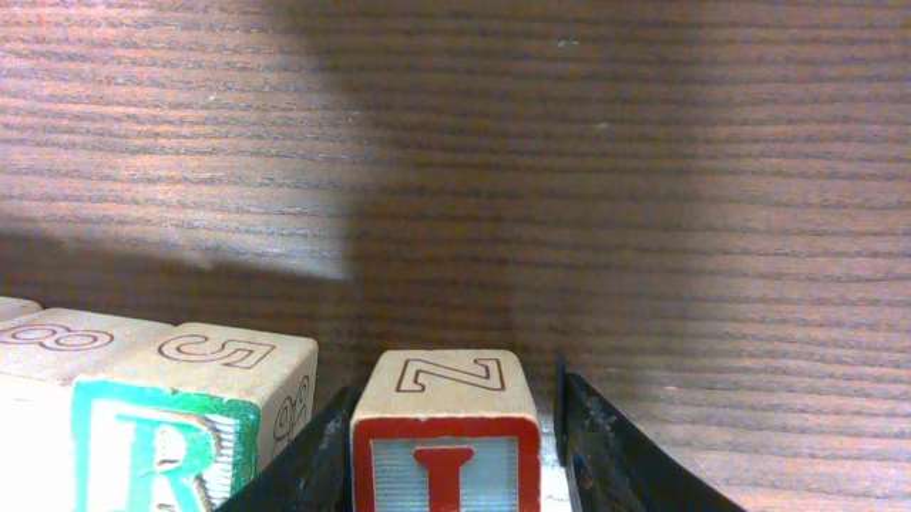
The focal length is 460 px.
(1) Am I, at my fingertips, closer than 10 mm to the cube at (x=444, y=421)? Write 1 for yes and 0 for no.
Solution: 0
